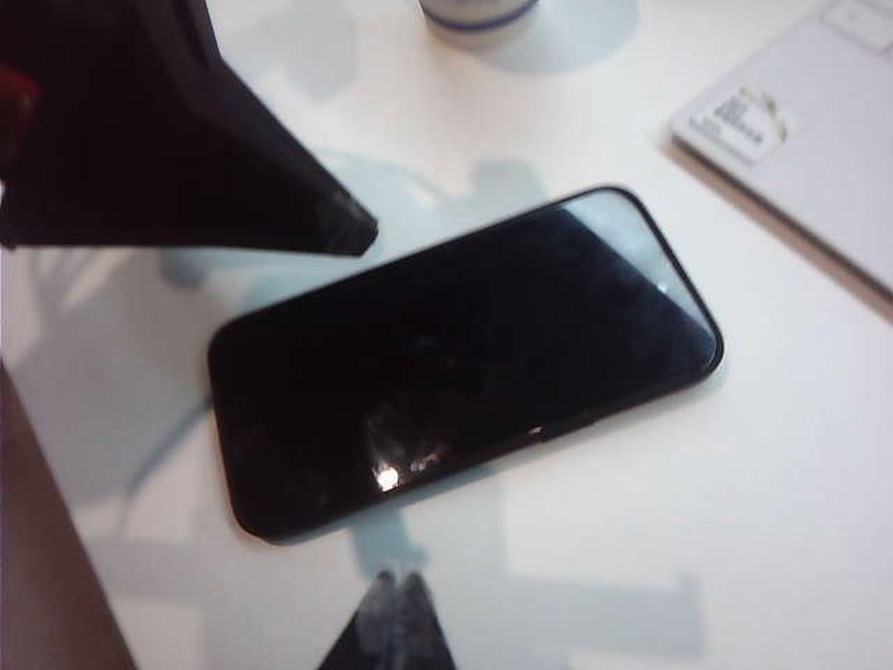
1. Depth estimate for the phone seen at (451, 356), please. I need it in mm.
211
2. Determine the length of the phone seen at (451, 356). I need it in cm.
16.4
